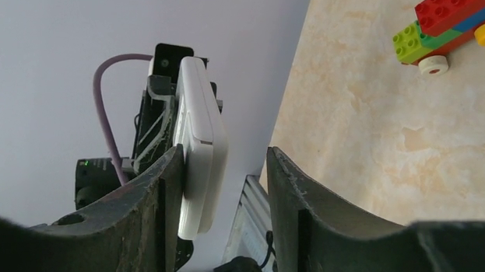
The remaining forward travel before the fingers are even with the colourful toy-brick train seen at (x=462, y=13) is 17.3 cm.
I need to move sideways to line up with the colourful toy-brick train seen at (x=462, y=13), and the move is 20.6 cm to the right.
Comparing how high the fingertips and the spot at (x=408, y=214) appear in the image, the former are higher.
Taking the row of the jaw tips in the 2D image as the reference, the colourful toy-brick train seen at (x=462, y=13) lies above it.
